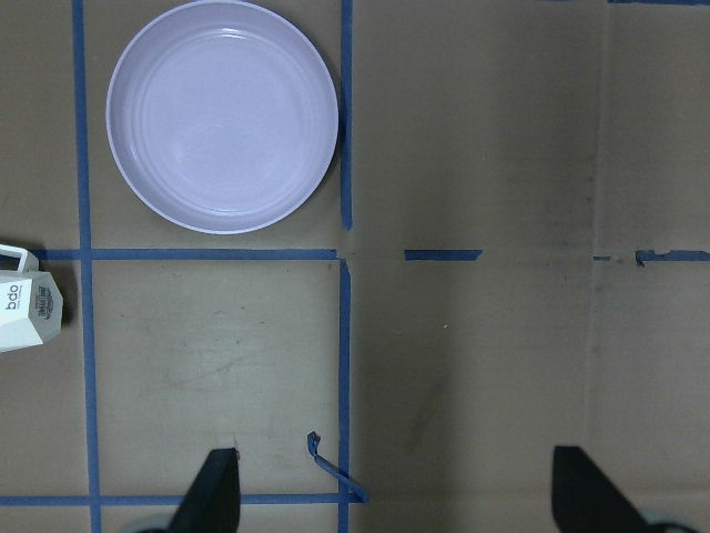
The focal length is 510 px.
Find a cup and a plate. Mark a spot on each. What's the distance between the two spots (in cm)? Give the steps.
Cup: at (30, 297), depth ≈ 42.3 cm
Plate: at (223, 102), depth ≈ 46.5 cm
Difference across the image ≈ 22.9 cm
Depth difference = 46.5 − 42.3 = 4.2 cm
Straight-line distance = √(difference across the image² + depth difference²) = √(22.9² + 4.2²) = 23.3 cm
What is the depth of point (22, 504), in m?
0.50
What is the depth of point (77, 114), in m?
0.47
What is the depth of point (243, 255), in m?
0.48
